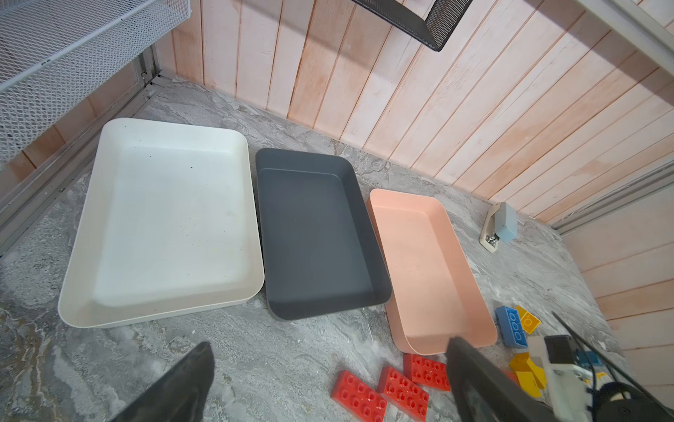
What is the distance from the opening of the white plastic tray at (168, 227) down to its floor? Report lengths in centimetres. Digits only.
3.7
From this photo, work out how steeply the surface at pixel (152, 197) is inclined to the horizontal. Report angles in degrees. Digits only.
0
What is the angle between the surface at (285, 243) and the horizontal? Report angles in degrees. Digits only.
2
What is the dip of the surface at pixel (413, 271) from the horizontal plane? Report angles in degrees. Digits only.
1
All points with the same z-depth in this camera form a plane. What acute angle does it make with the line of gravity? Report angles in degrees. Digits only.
48
